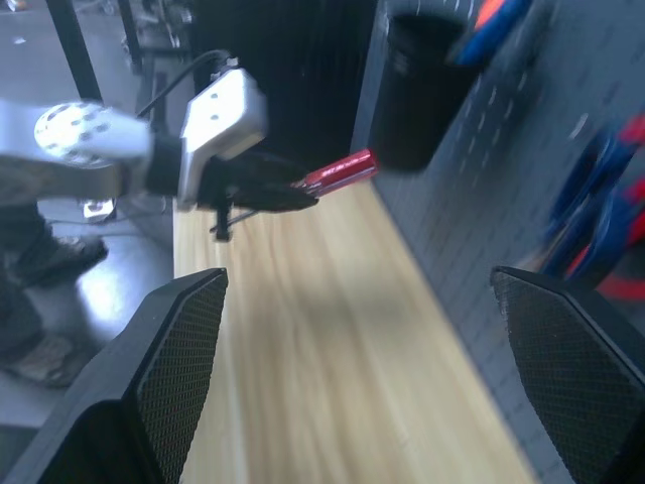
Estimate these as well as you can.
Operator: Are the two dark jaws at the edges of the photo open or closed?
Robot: They are open, with a wide gap between them.
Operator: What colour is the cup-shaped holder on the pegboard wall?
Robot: The cup-shaped holder is black.
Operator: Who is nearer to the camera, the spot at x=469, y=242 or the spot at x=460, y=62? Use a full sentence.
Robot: In the depth comparison of the spot at x=469, y=242 and the spot at x=460, y=62, the closer one is the spot at x=460, y=62.
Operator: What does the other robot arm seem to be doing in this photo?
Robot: It seems to be holding a small handheld object out over the table, perhaps to pass it over.
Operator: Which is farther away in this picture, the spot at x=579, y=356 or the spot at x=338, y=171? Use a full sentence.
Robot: Looking at the spot at x=579, y=356 and the spot at x=338, y=171, the one further back is the spot at x=338, y=171.
